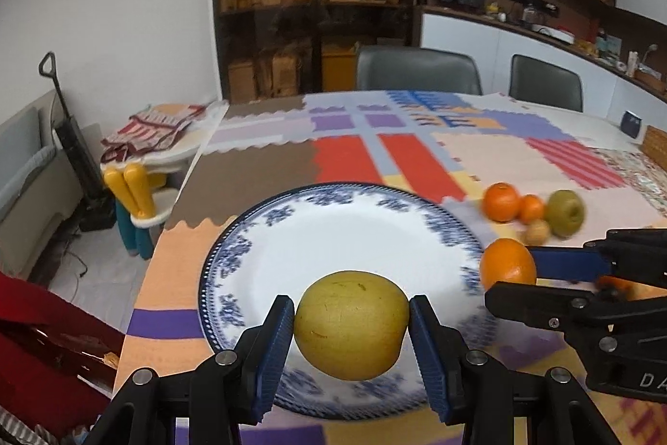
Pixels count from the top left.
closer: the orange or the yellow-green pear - the yellow-green pear
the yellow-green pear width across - 4 cm
